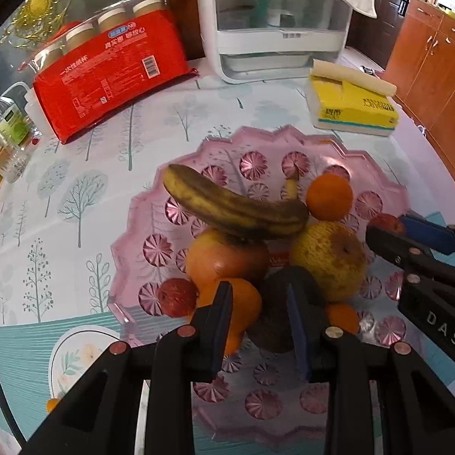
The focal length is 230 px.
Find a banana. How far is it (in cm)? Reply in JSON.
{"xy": [240, 216], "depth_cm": 15.4}
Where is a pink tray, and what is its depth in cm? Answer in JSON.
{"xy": [259, 398], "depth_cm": 14.1}
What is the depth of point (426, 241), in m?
0.135
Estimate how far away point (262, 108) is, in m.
0.322
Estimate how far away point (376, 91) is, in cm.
26.5
